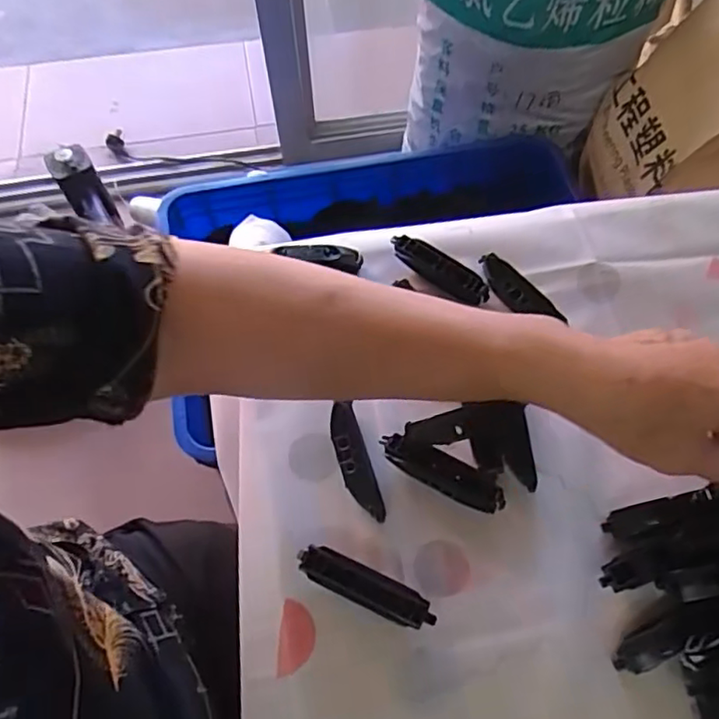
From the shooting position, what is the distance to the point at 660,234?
46.0 cm

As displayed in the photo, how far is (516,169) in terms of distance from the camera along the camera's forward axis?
2.929 feet

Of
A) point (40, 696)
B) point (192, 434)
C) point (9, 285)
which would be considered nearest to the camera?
point (9, 285)

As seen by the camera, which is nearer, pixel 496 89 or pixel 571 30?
pixel 571 30

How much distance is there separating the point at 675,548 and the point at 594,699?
0.307ft

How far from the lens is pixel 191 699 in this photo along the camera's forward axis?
0.383 metres

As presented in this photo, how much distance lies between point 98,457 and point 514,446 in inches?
33.81

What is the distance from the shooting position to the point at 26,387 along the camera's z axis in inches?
10.57

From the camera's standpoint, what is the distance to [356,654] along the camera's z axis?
0.345m

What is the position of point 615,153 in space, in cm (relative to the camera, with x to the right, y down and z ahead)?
(35.2, -28.3, 81.7)

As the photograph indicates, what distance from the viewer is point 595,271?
1.474ft

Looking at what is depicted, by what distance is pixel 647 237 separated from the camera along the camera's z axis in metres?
0.459

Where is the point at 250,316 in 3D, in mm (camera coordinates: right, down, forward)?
(-52, -21, 296)

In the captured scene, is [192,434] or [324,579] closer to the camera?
[324,579]

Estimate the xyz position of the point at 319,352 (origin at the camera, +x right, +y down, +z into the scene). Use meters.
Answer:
(-0.019, -0.003, 0.303)

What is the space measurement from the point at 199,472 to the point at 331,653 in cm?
75.7

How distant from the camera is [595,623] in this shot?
346 mm

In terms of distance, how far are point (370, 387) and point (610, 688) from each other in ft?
0.691

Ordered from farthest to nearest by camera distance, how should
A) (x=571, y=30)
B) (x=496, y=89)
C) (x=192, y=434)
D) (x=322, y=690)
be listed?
(x=496, y=89), (x=571, y=30), (x=192, y=434), (x=322, y=690)

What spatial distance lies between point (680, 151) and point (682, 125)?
1.22 inches

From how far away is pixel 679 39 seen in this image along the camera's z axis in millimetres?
737

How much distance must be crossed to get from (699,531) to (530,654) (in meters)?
0.119

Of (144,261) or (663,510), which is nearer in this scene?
(144,261)
